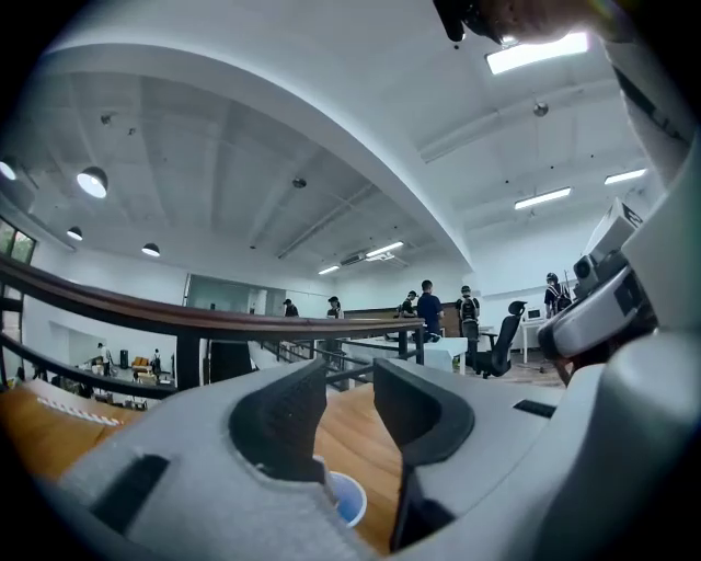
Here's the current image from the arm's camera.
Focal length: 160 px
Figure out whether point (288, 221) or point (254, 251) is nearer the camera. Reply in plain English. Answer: Between point (254, 251) and point (288, 221), the lens is nearest to point (288, 221).
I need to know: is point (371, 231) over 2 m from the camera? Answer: yes
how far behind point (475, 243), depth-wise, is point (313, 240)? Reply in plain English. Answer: How much farther point (313, 240) is than point (475, 243) from the camera: 1.25 m.
